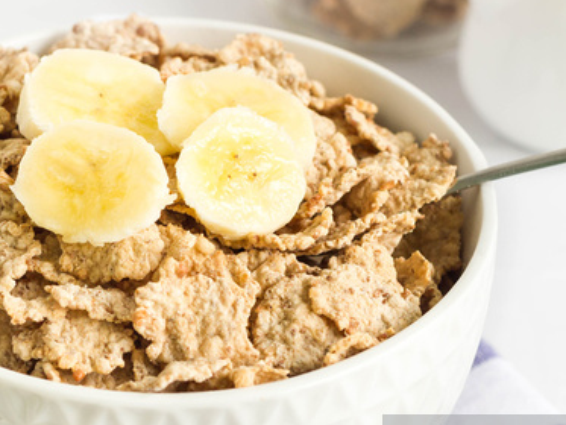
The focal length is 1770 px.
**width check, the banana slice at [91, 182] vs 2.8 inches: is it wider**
No.

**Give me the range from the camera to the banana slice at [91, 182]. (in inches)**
14.7

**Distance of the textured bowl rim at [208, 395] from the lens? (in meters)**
0.345

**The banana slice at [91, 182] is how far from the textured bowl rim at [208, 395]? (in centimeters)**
5.6

